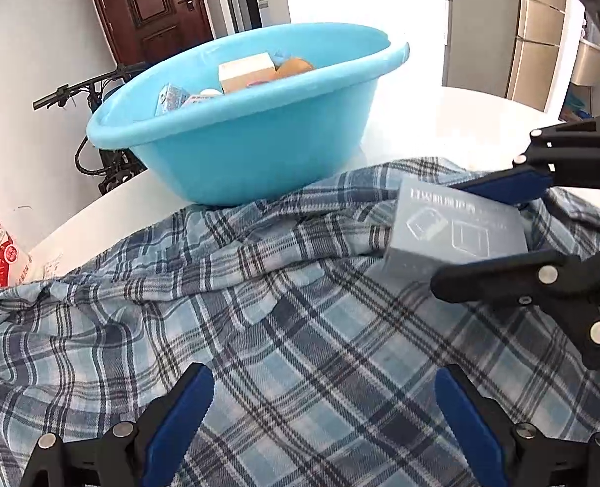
What's the length of the vector from the plaid shirt @ <275, 343> to the light blue basin @ <245, 144> in millimetres?
It's about 128 millimeters.
Estimate the distance between the camera and the light blue basin @ <245, 144>. In millimetres, please.
191 millimeters, roughly.
How far from the camera would you say the bicycle @ <96, 94> is in millimetres?
Maybe 866 millimeters.
The point at <169, 43> vs the plaid shirt @ <275, 343>, which is nearer the lens?
The plaid shirt @ <275, 343> sits closer.
